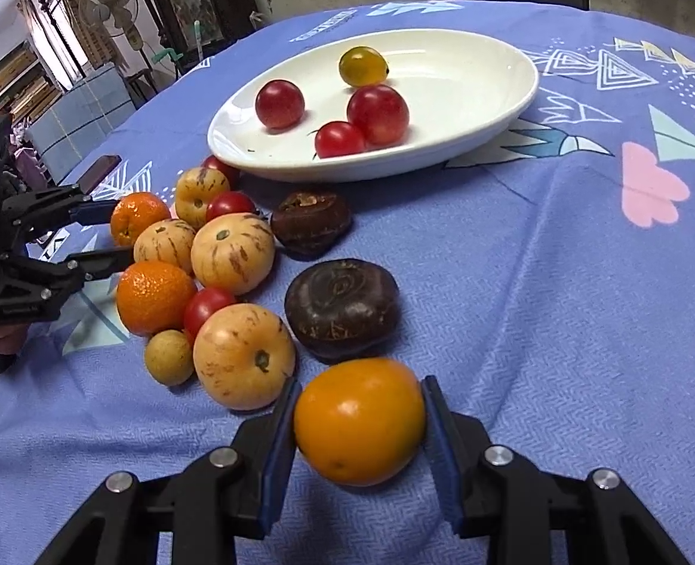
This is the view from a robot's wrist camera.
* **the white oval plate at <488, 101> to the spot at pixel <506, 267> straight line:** 15.5 centimetres.
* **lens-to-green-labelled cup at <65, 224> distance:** Not found.
